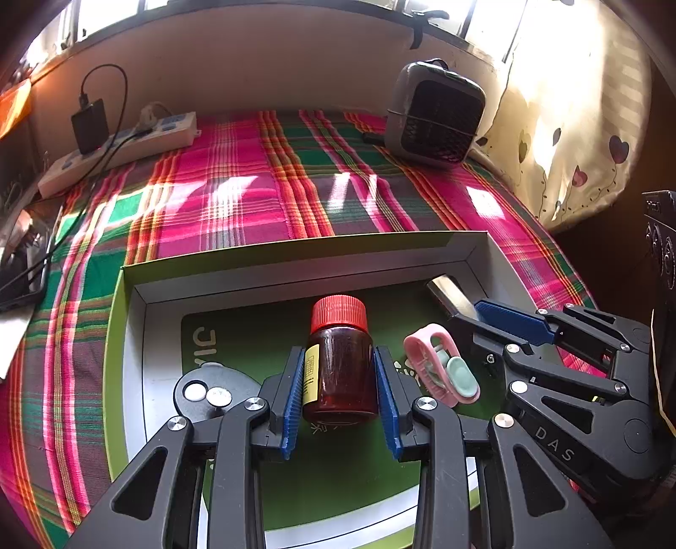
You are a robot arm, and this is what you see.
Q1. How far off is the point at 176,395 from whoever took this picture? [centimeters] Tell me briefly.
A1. From where the picture was taken, the point at 176,395 is about 8.7 centimeters away.

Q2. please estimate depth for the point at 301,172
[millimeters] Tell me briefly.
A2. The depth of the point at 301,172 is 235 millimeters.

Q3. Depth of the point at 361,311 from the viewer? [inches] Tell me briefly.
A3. The range from the camera to the point at 361,311 is 4.8 inches.

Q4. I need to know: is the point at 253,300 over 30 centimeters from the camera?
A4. nope

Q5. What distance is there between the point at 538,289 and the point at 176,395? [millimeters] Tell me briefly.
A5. The Euclidean distance from the point at 538,289 to the point at 176,395 measures 302 millimeters.

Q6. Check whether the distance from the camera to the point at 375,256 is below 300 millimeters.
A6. yep

